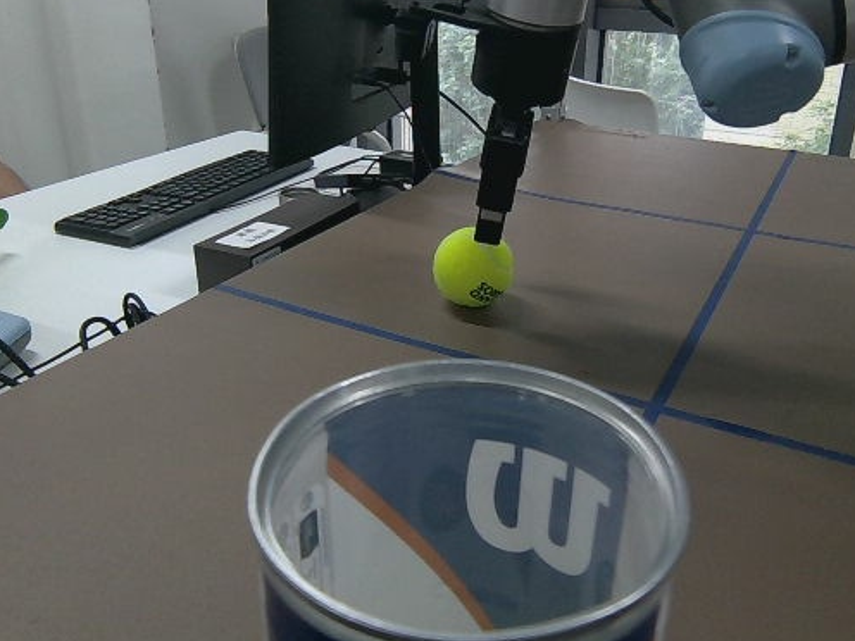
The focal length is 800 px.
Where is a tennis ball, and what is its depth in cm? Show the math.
Location: (471, 269)
Edges: (434, 253), (509, 284)
Span in pixels = sqrt((509 - 434)**2 + (284 - 253)**2) = 81 px
Physical span ~ 6.9 cm
Distance = focal length * physical span / span in pixels = 800 * 6.9 / 81 = 68.1 cm
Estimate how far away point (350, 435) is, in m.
0.16
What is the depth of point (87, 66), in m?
2.21
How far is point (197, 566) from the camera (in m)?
0.41
